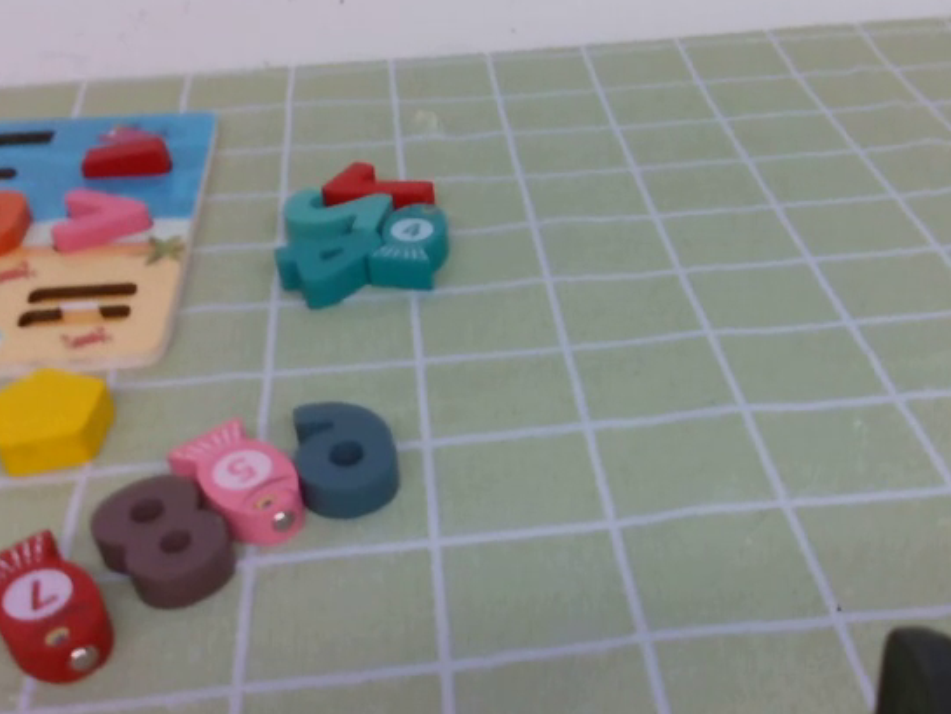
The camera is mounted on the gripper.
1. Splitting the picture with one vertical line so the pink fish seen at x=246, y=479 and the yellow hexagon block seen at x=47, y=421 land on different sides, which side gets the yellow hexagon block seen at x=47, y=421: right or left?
Left.
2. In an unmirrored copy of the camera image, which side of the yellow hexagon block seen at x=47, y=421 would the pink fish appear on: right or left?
Right.
